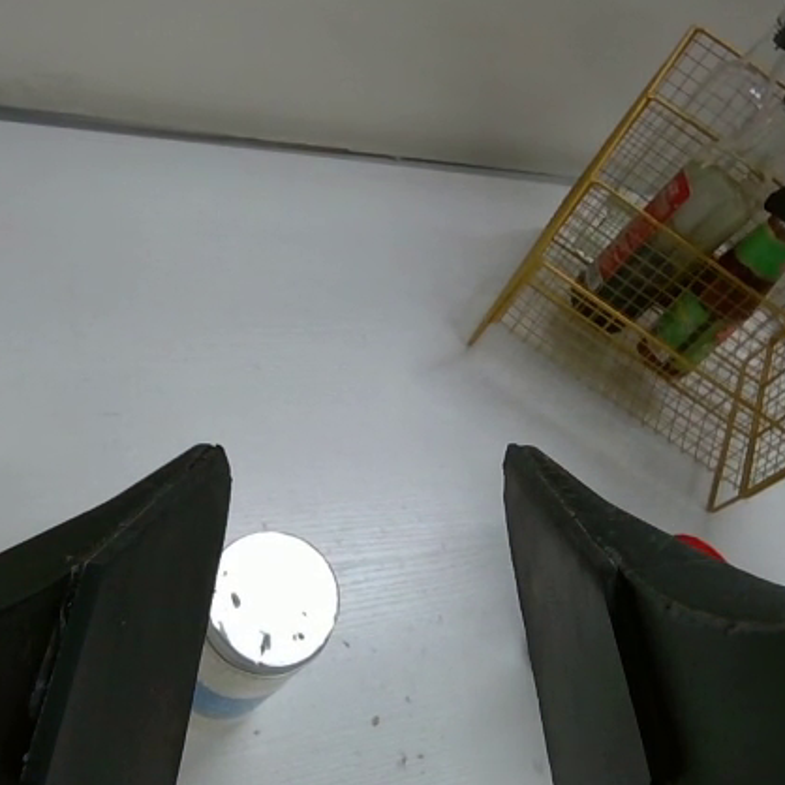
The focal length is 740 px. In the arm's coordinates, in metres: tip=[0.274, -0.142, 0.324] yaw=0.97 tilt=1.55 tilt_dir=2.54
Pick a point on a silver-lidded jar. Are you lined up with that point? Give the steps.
Silver-lidded jar: at (273, 613)
Where the gripper would land if it went straight down: (174, 753)
Offset right in the picture ~ 0.016 m
Offset up in the picture ~ 0.027 m
Picture right, in the arm's axes = (cos(yaw), sin(yaw)) = (cos(0.97), sin(0.97)) = (0.565, 0.825)
Picture up, in the arm's axes = (-sin(yaw), cos(yaw)) = (-0.825, 0.565)
Move = offset right * picture right + offset up * picture up = 0.016 * (0.565, 0.825) + 0.027 * (-0.825, 0.565) = (-0.013, 0.028) m
Target = tip + move = (0.274, -0.142) + (-0.013, 0.028) = (0.261, -0.114) m
Distance to move = sqrt((-0.013)**2 + 0.028**2) = 0.031 m
Lined up (within 0.02 m)? 0.031 >= 0.02, so no
